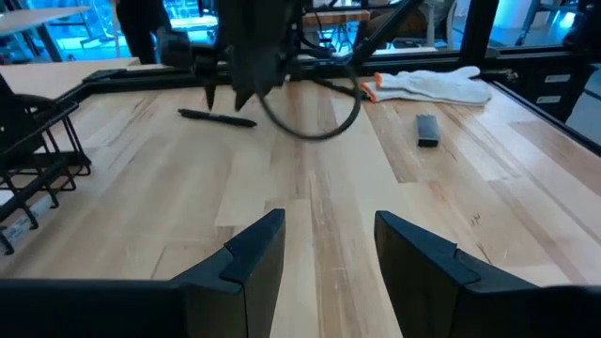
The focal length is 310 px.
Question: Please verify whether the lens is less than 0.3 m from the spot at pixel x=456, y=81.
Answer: Nope.

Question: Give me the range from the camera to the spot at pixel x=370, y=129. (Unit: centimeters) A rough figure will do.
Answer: 41 cm.

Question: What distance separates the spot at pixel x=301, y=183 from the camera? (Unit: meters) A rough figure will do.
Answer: 0.32 m.

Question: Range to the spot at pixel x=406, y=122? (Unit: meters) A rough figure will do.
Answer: 0.42 m.

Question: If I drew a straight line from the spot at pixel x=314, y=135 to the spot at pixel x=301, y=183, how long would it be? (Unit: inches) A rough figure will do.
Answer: 4 in.

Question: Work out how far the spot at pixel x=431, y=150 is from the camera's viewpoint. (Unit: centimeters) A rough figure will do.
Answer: 35 cm.

